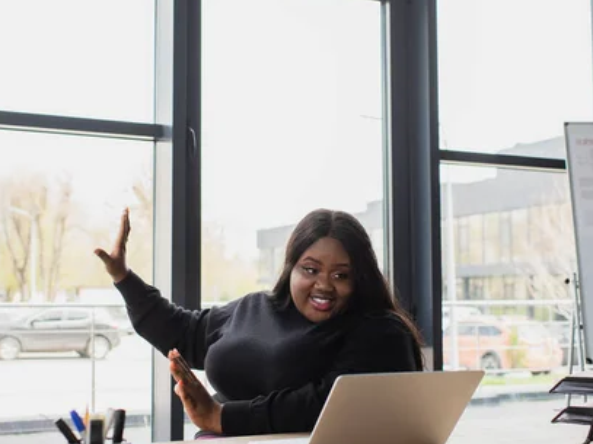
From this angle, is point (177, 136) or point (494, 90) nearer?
point (177, 136)

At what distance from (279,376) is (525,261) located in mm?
1484

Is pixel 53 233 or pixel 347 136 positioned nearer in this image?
pixel 53 233

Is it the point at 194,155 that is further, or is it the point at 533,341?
the point at 533,341

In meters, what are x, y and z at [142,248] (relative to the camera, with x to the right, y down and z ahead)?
(-0.49, 0.08, 2.92)

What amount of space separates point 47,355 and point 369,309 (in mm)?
1016

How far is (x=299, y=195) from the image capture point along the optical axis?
10.4 feet

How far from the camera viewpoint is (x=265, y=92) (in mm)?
3132

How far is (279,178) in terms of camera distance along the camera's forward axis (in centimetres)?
314

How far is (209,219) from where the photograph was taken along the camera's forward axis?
9.75 ft

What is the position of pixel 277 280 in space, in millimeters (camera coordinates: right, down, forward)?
(-53, 163, 2581)

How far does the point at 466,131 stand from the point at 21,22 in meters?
1.64

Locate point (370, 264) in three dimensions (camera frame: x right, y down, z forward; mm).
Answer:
(198, 113, 2483)

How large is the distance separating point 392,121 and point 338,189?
32 cm

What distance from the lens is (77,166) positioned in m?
2.83

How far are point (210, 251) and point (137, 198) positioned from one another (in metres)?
0.29

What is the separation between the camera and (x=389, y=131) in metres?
3.33

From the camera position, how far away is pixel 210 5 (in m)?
3.04

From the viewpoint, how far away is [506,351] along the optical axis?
3.46 m

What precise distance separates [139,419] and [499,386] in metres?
1.40

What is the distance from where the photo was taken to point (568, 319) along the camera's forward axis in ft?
11.7
